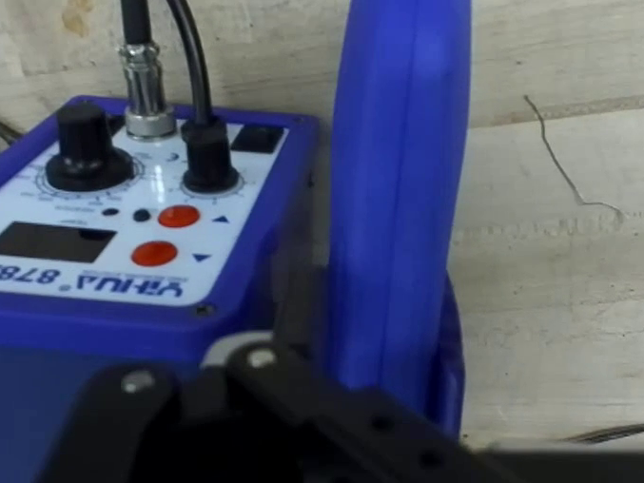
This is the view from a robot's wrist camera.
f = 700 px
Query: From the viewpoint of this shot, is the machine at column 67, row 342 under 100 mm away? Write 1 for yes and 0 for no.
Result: 0
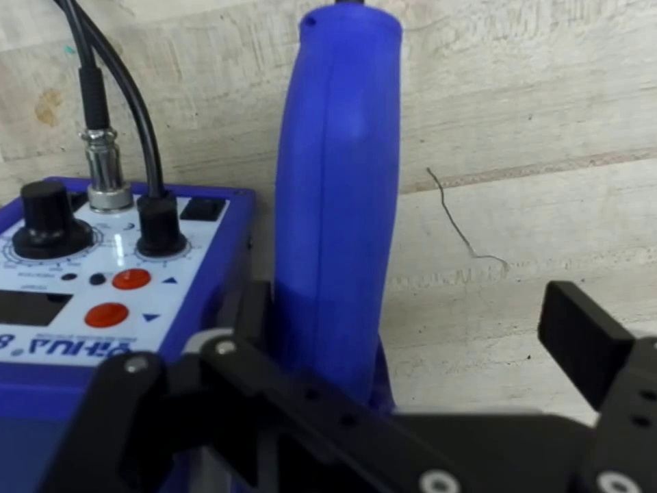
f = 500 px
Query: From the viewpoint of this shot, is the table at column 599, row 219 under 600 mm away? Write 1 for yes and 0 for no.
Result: 1
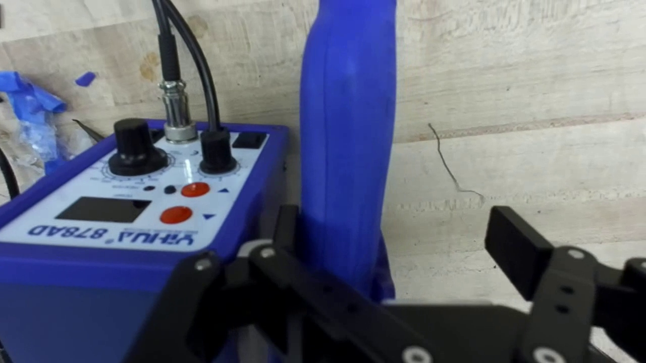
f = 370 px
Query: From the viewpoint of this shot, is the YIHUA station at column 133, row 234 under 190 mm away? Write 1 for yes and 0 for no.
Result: 1
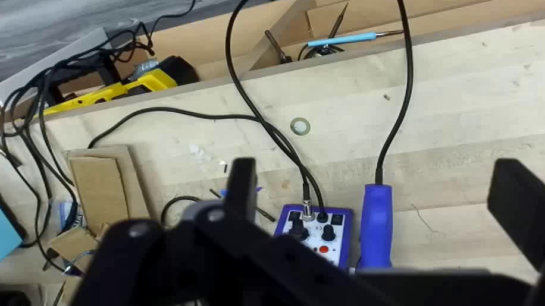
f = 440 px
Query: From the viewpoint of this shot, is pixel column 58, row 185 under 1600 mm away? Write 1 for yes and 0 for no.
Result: 1
